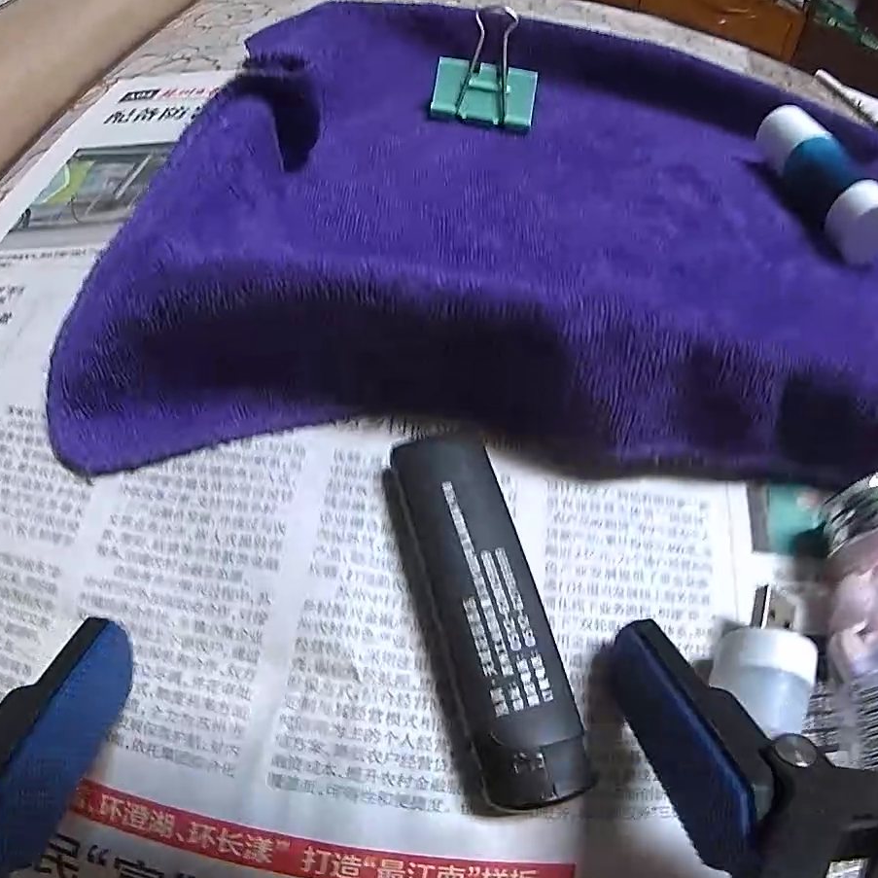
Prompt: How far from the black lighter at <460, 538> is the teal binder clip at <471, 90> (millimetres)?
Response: 188

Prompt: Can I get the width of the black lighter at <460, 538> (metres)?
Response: 0.019

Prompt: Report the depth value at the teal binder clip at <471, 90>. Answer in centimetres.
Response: 20.6

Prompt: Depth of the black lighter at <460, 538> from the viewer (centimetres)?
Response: 11.5

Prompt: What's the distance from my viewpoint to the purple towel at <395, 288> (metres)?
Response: 0.115

